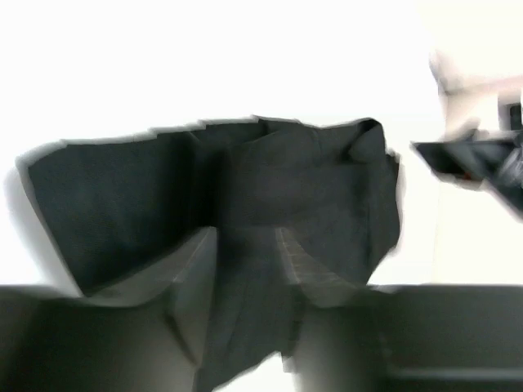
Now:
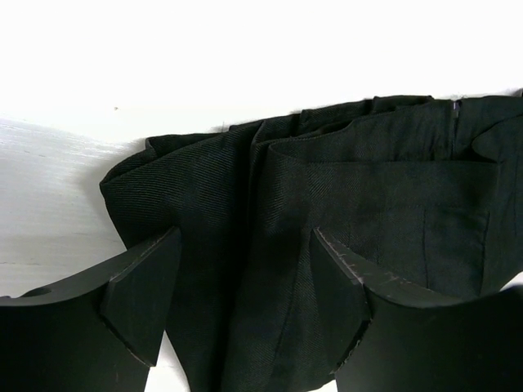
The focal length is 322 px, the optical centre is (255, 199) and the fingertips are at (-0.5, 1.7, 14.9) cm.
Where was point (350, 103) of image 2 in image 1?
[236, 120]
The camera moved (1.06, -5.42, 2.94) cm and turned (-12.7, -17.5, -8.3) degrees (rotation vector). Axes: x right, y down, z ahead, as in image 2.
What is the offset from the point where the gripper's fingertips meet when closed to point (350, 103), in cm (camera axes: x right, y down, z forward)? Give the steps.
In image 1: (236, 120)
Lens distortion: small
With the camera's turn undone = (236, 120) rotated by (12.7, 17.5, 8.3) degrees = (358, 39)
Shift in y = 39 - 103 = -64 px
Pixels from centre = 39 - 199 = -160 px
Depth = (focal length · move down - pixels from centre · move ahead) / shift = (322 · (-5.42) - (-160) · 2.94) / (-64) = (-1745.24 - (-470.4)) / (-64) = -1274.84 / (-64) = 19.9 cm
Right of the camera = (x - centre x) · depth / focal length = (350 - 255) · 19.9 / 322 = 5.9 cm
Down from the camera = (y - centre y) · depth / focal length = (103 - 199) · 19.9 / 322 = -5.9 cm
Offset = (right, down, depth) - fingertips = (5.9, -5.9, 19.9) - (-0.5, 1.7, 14.9) = (6.4, -7.6, 5.0) cm
Between the fingers? no
